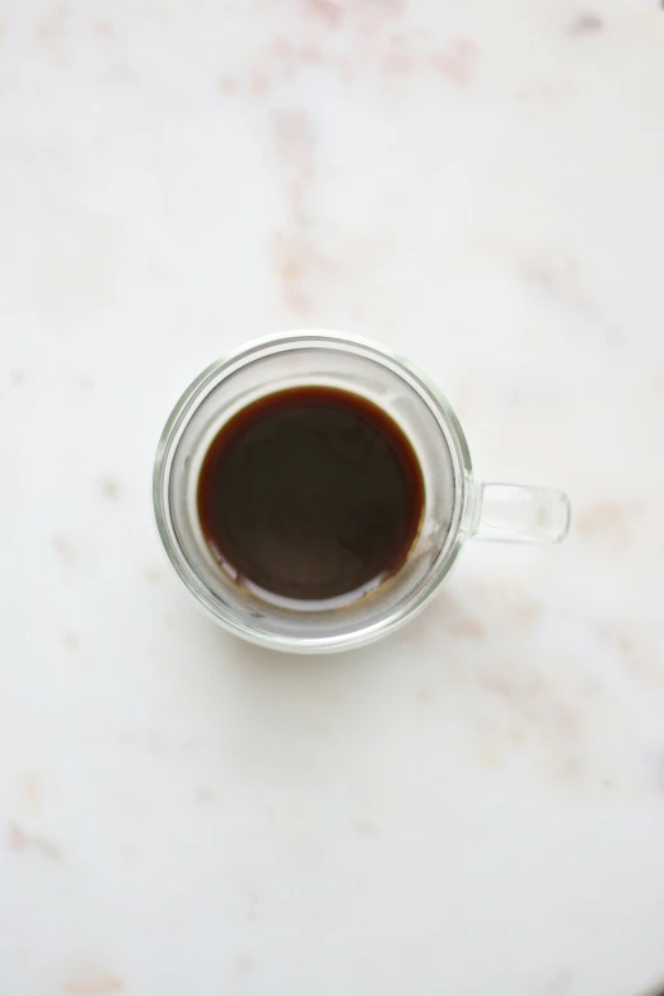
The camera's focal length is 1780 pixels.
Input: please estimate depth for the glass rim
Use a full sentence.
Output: In this image, the depth of the glass rim is roughly 47.7 centimetres.
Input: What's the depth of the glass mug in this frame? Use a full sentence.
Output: In camera coordinates, the glass mug has a depth of 48.4 centimetres.
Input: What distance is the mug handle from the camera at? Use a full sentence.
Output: The range from the camera to the mug handle is 46.6 centimetres.
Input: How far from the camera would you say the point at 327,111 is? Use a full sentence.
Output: Relative to the camera, the point at 327,111 sits at a depth of 49.2 centimetres.
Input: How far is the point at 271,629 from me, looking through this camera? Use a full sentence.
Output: The z-distance from the camera to the point at 271,629 is 47.0 centimetres.
